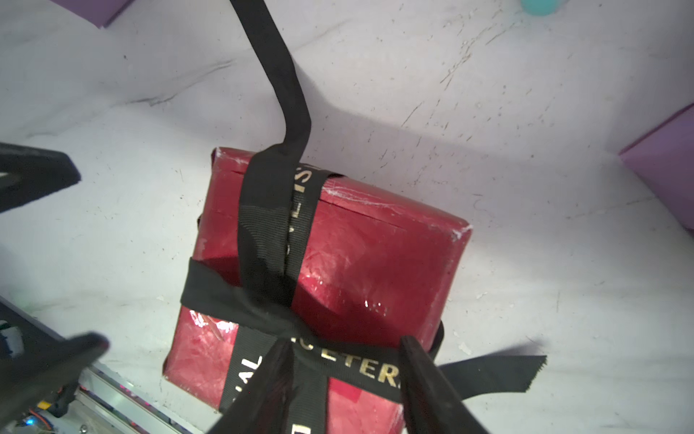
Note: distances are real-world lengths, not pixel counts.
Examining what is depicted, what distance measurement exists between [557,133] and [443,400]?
0.581 feet

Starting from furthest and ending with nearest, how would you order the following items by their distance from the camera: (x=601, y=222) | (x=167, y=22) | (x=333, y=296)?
(x=167, y=22) → (x=601, y=222) → (x=333, y=296)

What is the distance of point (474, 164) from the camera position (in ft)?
0.56

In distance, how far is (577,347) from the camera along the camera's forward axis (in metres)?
0.16

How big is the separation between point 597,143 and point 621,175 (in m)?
0.02

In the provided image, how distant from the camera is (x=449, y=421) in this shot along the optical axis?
0.06 m

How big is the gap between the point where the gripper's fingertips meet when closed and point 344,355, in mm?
19

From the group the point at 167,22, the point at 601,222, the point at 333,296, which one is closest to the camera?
the point at 333,296

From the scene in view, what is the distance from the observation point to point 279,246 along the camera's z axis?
4.74 inches

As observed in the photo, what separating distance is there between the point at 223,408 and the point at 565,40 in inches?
11.54

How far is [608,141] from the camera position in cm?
15.4

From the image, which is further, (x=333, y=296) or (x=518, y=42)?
(x=518, y=42)

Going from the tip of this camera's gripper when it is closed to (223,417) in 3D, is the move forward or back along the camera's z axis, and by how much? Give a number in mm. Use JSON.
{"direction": "back", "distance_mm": 35}

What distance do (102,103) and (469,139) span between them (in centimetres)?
34.3

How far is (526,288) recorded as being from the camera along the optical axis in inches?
6.64

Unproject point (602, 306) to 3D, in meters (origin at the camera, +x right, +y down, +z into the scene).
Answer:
(0.171, 0.058, 0.159)

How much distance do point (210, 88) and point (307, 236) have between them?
0.18 meters

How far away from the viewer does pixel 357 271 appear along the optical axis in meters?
0.12

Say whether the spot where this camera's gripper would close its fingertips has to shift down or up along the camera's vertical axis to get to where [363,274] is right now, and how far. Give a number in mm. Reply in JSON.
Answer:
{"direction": "up", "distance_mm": 23}

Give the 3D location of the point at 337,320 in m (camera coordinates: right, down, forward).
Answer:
(-0.003, 0.049, 0.117)

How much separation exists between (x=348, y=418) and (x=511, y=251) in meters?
0.14

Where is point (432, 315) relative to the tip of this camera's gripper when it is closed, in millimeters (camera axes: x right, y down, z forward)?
(39, -8, 13)

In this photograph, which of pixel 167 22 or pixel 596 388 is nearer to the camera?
pixel 596 388

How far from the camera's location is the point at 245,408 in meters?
0.06

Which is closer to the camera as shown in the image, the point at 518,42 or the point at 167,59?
the point at 518,42

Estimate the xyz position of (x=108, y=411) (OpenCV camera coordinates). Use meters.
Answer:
(-0.255, 0.203, 0.265)

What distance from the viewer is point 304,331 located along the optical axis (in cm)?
11.5
